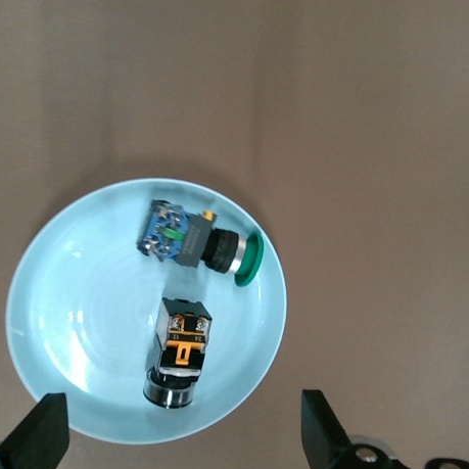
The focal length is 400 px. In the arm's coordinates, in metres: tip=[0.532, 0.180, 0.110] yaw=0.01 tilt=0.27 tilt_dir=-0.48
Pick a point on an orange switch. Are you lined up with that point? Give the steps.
Orange switch: at (185, 346)
Going straight down, the gripper lands at: (159, 314)
Error right in the image ≈ 0.014 m
Error up in the image ≈ -0.017 m
Image right, in the arm's axes = (cos(yaw), sin(yaw)) = (cos(0.01), sin(0.01)) = (1.000, 0.010)
Image up, in the arm's axes = (-sin(yaw), cos(yaw)) = (-0.010, 1.000)
Move = error right × image right + error up × image up = 0.014 × (1.000, 0.010) + (-0.017) × (-0.010, 1.000) = (0.014, -0.017) m
New position = tip + move = (0.532, 0.180) + (0.014, -0.017) = (0.546, 0.163) m
Distance to move = √(0.014² + (-0.017)²) = 0.022 m
Lined up (within 0.02 m)? 0.022 ≥ 0.02, so no
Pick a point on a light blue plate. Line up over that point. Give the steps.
Light blue plate: at (77, 327)
Going straight down, the gripper lands at: (159, 314)
Error right in the image ≈ -0.054 m
Error up in the image ≈ -0.011 m
Image right, in the arm's axes = (cos(yaw), sin(yaw)) = (cos(0.01), sin(0.01)) = (1.000, 0.010)
Image up, in the arm's axes = (-sin(yaw), cos(yaw)) = (-0.010, 1.000)
Move = error right × image right + error up × image up = -0.054 × (1.000, 0.010) + (-0.011) × (-0.010, 1.000) = (-0.054, -0.012) m
New position = tip + move = (0.532, 0.180) + (-0.054, -0.012) = (0.478, 0.168) m
Distance to move = √((-0.054)² + (-0.012)²) = 0.055 m
Already lined up (within 0.02 m)? 0.055 ≥ 0.02, so no
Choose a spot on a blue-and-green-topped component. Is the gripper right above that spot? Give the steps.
Blue-and-green-topped component: at (178, 238)
Going straight down, the gripper lands at: (159, 314)
Error right in the image ≈ 0.013 m
Error up in the image ≈ 0.051 m
Image right, in the arm's axes = (cos(yaw), sin(yaw)) = (cos(0.01), sin(0.01)) = (1.000, 0.010)
Image up, in the arm's axes = (-sin(yaw), cos(yaw)) = (-0.010, 1.000)
Move = error right × image right + error up × image up = 0.013 × (1.000, 0.010) + 0.051 × (-0.010, 1.000) = (0.012, 0.051) m
New position = tip + move = (0.532, 0.180) + (0.012, 0.051) = (0.544, 0.231) m
Distance to move = √(0.012² + 0.051²) = 0.052 m
Lined up (within 0.02 m)? 0.052 ≥ 0.02, so no
